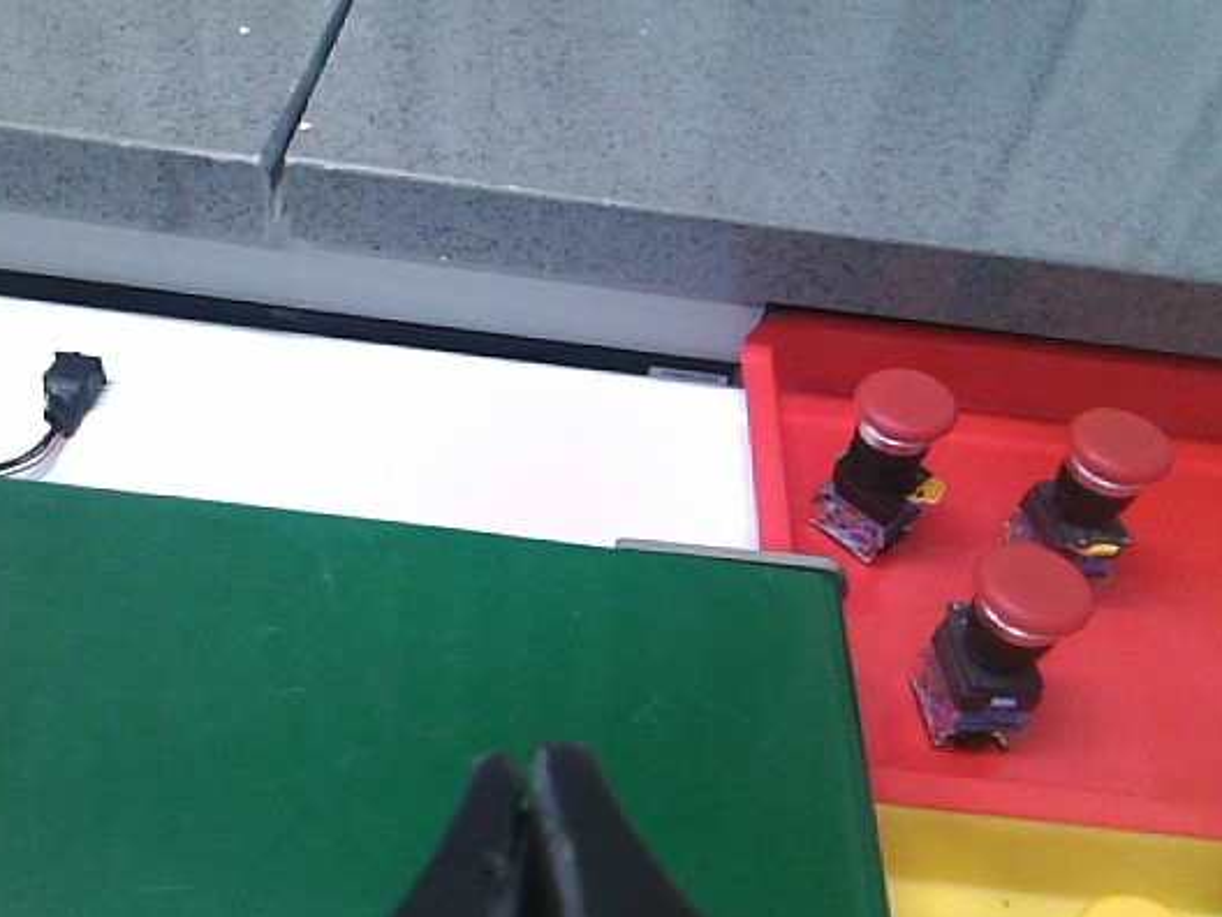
If the camera swivels sideways, in which direction, right or left, is the yellow tray at [987, 892] lost before it is ever centred?
left
Which side of the frame, left or right, is free of the red tray at [1146, 739]?
left
